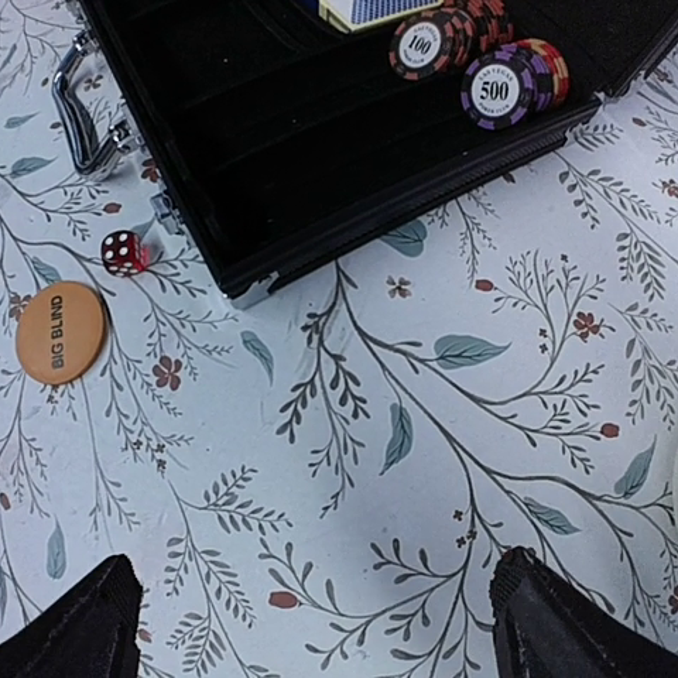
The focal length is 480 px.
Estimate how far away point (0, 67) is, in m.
0.264
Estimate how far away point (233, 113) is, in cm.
21.5
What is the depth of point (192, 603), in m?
0.166
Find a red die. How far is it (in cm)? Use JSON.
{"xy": [120, 247], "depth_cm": 19.4}
